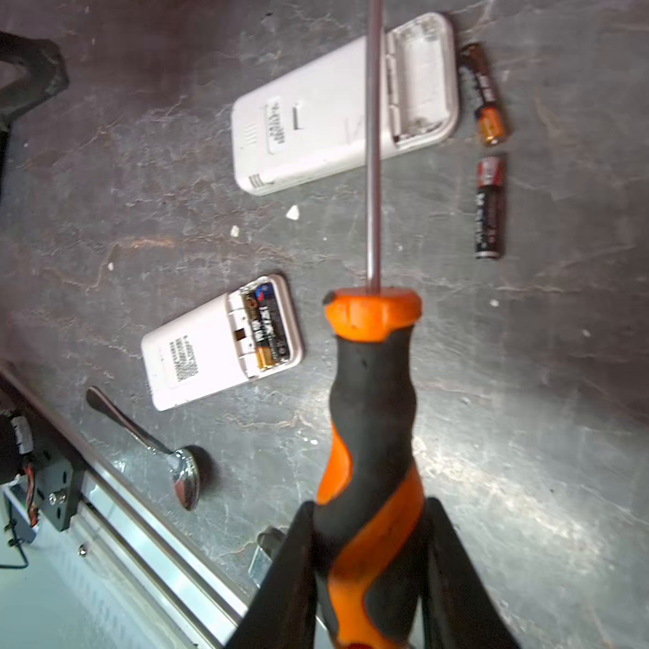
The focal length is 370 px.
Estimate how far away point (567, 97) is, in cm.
15.4
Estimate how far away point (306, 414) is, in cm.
21.8
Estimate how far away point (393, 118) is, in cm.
17.2
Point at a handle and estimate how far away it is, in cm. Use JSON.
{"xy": [370, 573], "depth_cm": 6.8}
